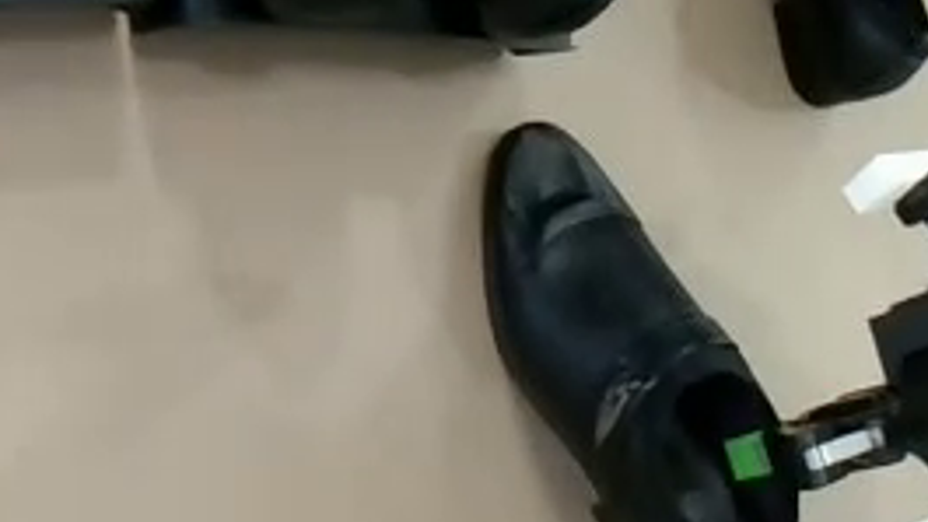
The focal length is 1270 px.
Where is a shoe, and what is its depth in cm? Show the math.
Position in the image: (660, 408)
Edges: (541, 413), (708, 318)
Size in the image = sqrt((708 - 541)^2 + (413 - 318)^2) = 192 px
Physical size: about 9.9 cm
Depth = focal length * physical size / size in the image = 1270 * 9.9 / 192 = 65.5 cm
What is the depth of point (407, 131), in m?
0.650
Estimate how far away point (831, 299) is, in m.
0.825
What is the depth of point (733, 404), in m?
0.626
